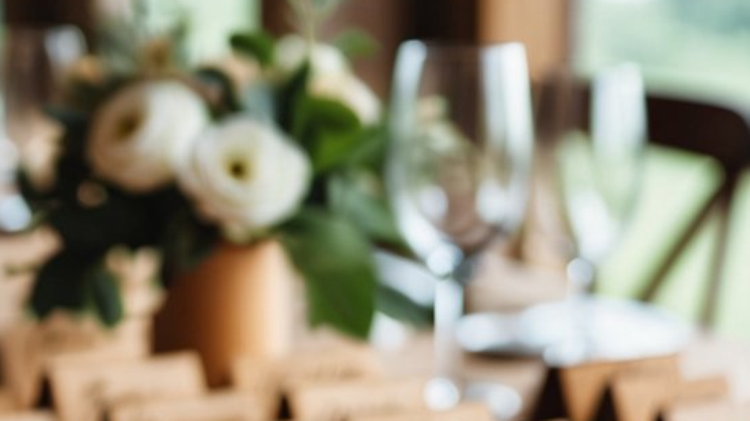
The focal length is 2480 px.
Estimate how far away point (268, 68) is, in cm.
128.4
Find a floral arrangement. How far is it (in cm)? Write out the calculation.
Pixel: (220, 158)
Edges: (38, 222), (375, 99)
Size in pixels = sqrt((375 - 38)**2 + (222 - 99)**2) = 359 px
Physical size ~ 18.3 cm
Depth = focal length * physical size / size in pixels = 2480 * 18.3 / 359 = 126.4 cm
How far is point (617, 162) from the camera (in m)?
1.29
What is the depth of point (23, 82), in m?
1.59
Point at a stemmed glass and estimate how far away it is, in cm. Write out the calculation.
Pixel: (459, 178)
Edges: (453, 402), (459, 46)
Size in pixels = sqrt((459 - 453)**2 + (402 - 46)**2) = 356 px
Physical size ~ 17.7 cm
Depth = focal length * physical size / size in pixels = 2480 * 17.7 / 356 = 123.3 cm
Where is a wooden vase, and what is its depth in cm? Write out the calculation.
Pixel: (230, 307)
Edges: (156, 351), (291, 272)
Size in pixels = sqrt((291 - 156)**2 + (351 - 272)**2) = 156 px
Physical size ~ 8.1 cm
Depth = focal length * physical size / size in pixels = 2480 * 8.1 / 156 = 128.8 cm
